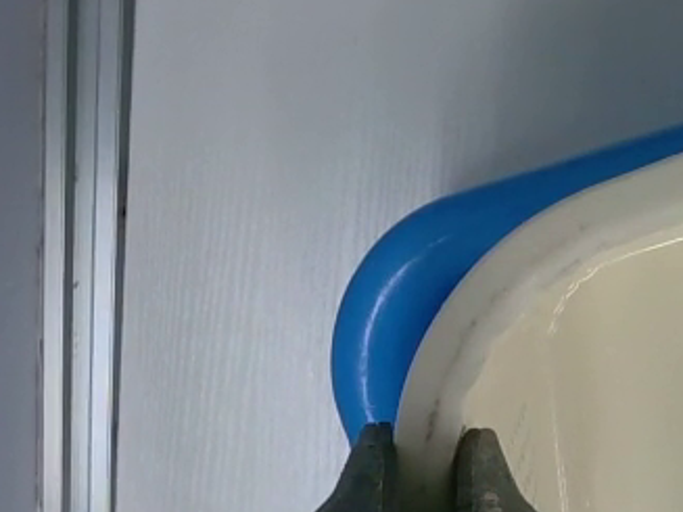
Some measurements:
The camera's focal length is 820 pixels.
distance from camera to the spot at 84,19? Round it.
14 in
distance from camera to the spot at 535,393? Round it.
12 in
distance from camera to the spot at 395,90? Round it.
12 in
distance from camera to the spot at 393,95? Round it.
12 in
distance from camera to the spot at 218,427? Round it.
13 in
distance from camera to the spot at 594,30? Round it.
11 in
